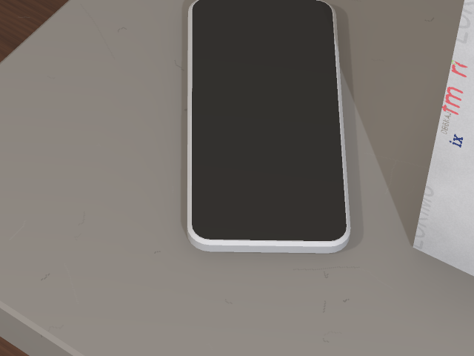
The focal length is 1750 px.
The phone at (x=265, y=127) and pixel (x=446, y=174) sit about 11.3 cm from each other.
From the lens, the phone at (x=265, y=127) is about 82.7 cm away.
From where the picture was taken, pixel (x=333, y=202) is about 80.1 cm away.
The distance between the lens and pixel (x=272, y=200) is 80.0 cm.
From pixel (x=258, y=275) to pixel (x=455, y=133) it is 11.8 cm.
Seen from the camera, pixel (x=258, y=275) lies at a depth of 78.4 cm.
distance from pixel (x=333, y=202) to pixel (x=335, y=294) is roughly 4.6 cm
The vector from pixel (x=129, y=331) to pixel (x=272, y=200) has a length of 9.3 cm.
